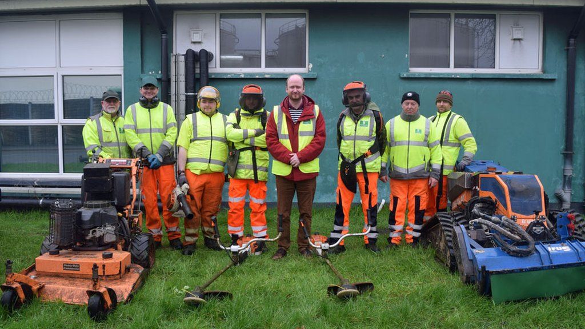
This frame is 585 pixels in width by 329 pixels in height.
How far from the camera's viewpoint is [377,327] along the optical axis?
12.4ft

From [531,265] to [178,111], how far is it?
5966 millimetres

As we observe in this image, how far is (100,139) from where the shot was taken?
6133 mm

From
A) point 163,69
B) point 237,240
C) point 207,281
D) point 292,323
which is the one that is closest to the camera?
point 292,323

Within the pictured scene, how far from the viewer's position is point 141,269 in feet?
15.0

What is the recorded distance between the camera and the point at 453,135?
6.66 meters

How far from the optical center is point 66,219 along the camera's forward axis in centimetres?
439

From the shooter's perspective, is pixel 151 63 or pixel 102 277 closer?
pixel 102 277

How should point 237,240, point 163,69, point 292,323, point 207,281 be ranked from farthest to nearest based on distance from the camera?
1. point 163,69
2. point 237,240
3. point 207,281
4. point 292,323

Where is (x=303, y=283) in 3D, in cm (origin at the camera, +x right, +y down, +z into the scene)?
(10, 116, 468)

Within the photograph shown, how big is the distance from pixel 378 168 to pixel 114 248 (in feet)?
10.4

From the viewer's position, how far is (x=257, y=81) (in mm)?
8422

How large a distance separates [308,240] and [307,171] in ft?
2.76

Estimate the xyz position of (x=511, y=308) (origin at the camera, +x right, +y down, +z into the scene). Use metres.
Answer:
(1.86, 1.22, 4.07)

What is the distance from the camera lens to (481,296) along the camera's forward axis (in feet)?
14.1

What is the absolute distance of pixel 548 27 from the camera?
8359 mm

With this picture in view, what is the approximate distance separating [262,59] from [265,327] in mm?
5679

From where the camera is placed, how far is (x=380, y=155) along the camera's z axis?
6.01m

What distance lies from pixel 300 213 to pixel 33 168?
19.4ft

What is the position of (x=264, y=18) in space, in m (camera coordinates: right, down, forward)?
(-0.50, -2.58, 8.48)

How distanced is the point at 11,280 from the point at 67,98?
5593mm

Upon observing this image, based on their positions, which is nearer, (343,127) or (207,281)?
(207,281)

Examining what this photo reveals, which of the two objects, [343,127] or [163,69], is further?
[163,69]
